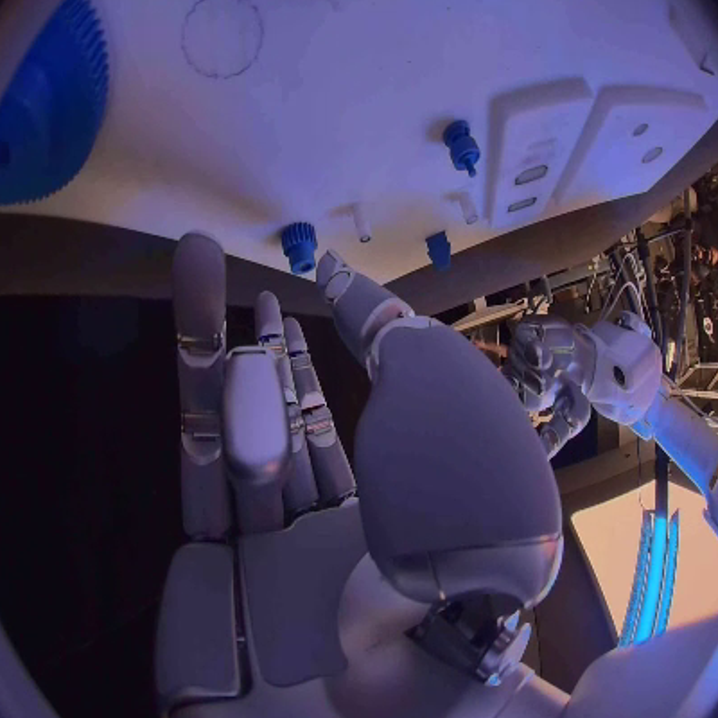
estimated depth of point column 336, row 155 - 9.5 cm
dist point column 541, row 183 to point column 336, row 155 - 14.0 cm
sensor-to-point column 541, row 183 distance - 12.3 cm
farther from viewpoint point column 248, row 146 vs point column 385, row 176 - Point column 385, row 176
